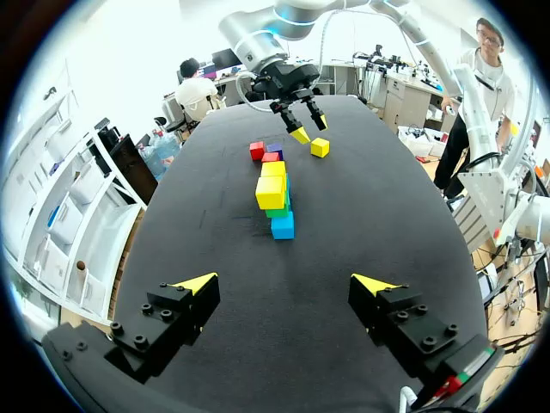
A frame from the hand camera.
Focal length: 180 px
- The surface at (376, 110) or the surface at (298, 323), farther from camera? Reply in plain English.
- The surface at (376, 110) lies farther out.
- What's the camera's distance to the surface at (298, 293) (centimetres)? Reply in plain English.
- Looks like 21.5 cm.
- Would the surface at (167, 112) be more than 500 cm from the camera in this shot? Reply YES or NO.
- NO
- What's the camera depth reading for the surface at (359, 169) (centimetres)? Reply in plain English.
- About 34.9 cm from the camera.
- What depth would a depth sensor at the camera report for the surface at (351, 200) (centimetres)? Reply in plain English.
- Close to 30.1 cm.
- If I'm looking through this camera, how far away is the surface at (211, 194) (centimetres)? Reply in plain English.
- That's 35.1 cm.
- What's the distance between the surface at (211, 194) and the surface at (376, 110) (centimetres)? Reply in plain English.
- Around 277.1 cm.
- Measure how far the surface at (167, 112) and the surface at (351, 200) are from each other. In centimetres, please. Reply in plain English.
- Best guess: 304.7 cm.
